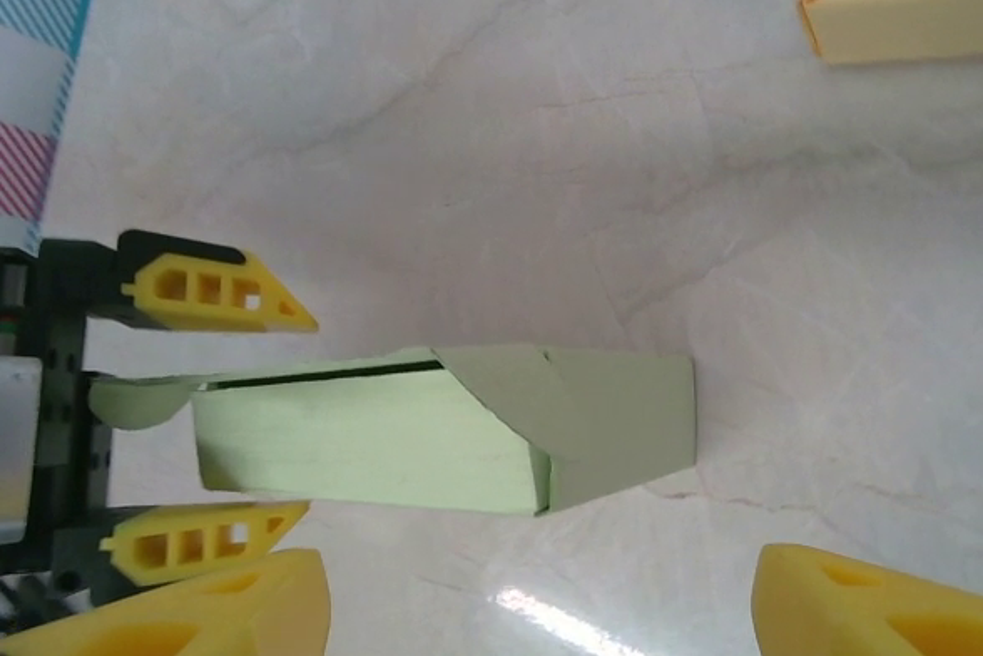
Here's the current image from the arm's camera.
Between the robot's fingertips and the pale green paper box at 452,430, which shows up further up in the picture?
the pale green paper box at 452,430

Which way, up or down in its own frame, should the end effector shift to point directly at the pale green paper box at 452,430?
down

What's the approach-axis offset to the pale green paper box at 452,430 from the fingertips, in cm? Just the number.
7.4

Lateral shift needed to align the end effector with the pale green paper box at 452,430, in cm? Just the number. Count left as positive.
2.1

